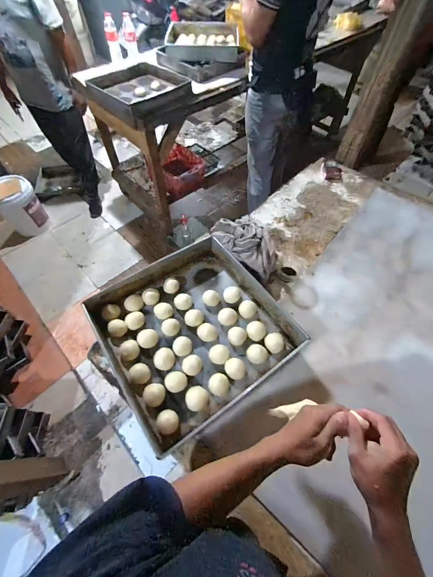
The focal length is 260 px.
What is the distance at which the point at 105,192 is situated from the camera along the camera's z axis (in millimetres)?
2435

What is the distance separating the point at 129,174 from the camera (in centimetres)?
208.0

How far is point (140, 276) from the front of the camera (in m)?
0.723

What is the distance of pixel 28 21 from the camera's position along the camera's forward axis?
1444 mm

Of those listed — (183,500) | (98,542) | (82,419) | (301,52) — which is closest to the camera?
(98,542)

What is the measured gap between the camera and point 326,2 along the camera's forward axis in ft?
3.608

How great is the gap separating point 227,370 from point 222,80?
1.656 meters

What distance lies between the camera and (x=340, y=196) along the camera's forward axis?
1.027 m

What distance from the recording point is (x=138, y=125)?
52.76 inches

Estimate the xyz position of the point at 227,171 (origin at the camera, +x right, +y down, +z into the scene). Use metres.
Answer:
(0.095, -1.048, 2.289)

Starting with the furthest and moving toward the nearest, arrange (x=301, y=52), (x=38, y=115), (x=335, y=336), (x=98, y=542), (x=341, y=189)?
1. (x=38, y=115)
2. (x=301, y=52)
3. (x=341, y=189)
4. (x=335, y=336)
5. (x=98, y=542)

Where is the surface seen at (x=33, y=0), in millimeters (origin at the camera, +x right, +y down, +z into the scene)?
(-991, -1560, 1390)

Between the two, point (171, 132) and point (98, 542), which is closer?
point (98, 542)

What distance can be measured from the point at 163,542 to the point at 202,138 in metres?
2.561

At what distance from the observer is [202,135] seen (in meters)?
2.303

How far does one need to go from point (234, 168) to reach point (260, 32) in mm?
1104

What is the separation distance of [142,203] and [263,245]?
1.835 meters

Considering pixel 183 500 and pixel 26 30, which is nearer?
pixel 183 500

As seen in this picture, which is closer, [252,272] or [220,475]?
[220,475]

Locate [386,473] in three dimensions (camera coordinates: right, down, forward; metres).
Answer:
(0.225, 0.245, 0.340)

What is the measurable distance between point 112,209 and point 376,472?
8.423ft

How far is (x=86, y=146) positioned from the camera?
2096 mm

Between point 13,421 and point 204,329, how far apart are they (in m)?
1.103
